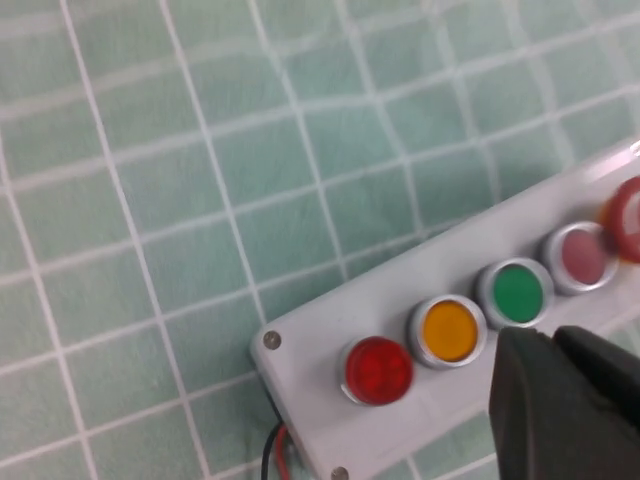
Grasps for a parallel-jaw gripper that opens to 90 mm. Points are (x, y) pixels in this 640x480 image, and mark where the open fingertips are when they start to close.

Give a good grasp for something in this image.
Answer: [[360, 432], [382, 311]]

